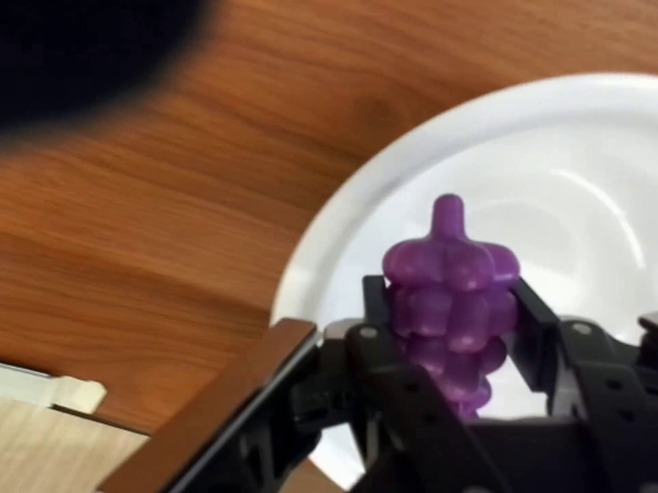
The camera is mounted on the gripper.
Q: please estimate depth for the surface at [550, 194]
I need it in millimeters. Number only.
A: 220
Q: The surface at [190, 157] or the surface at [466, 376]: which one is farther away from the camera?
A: surface at [190, 157]
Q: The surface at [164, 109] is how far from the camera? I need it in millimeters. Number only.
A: 216
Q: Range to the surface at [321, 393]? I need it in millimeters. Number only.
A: 116
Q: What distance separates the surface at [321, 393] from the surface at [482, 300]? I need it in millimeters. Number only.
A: 54
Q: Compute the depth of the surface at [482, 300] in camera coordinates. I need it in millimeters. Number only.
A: 140
